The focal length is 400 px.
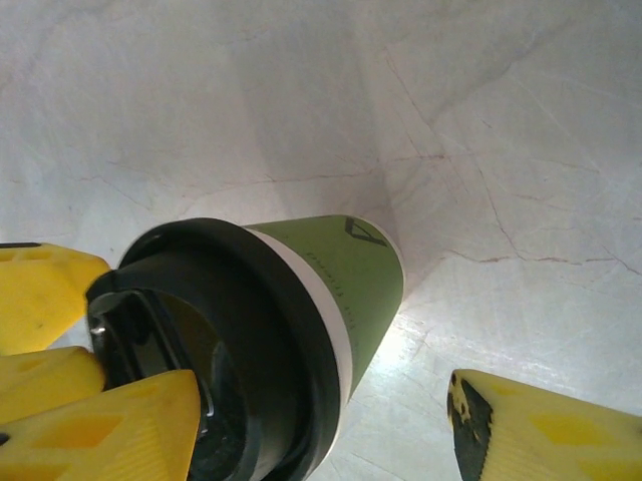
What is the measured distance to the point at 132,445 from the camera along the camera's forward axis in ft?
0.208

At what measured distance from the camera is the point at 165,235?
0.383 ft

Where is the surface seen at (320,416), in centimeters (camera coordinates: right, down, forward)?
(0.1, 4.5, 10.2)

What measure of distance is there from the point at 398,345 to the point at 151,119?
21.9 centimetres

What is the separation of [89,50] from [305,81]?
18.6 cm

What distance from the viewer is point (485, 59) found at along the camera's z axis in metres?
0.168

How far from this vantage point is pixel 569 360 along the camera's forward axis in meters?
0.176

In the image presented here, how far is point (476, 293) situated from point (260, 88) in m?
0.160

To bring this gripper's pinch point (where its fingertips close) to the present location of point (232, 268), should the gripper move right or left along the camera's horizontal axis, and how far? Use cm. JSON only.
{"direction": "left", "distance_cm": 2.4}

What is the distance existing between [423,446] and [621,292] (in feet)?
0.423

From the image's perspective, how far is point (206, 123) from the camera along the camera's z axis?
24.8cm

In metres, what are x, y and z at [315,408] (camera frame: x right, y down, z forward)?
(0.000, 0.043, 0.101)

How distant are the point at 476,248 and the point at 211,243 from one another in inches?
5.08

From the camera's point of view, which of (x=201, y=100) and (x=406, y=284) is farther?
(x=201, y=100)

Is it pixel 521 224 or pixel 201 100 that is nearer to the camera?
pixel 521 224

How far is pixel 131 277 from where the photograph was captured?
104 mm

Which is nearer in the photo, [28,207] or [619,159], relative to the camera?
[619,159]

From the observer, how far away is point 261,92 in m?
0.224

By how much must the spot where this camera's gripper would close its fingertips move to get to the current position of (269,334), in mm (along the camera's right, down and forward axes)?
(-13, -12, 6)

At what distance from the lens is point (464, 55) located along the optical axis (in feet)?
0.561

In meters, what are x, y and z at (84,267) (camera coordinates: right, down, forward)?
(-0.103, 0.011, 0.174)

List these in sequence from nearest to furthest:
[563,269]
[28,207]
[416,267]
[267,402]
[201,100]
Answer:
[267,402]
[563,269]
[416,267]
[201,100]
[28,207]

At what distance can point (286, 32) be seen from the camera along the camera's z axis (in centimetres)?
20.9

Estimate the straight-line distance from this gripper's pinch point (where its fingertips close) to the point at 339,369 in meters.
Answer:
0.015

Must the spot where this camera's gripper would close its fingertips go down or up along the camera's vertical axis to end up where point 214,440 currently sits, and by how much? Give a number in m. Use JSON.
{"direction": "down", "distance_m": 0.018}

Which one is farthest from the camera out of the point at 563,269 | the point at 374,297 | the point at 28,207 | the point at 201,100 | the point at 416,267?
the point at 28,207

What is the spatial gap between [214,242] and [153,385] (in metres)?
0.041
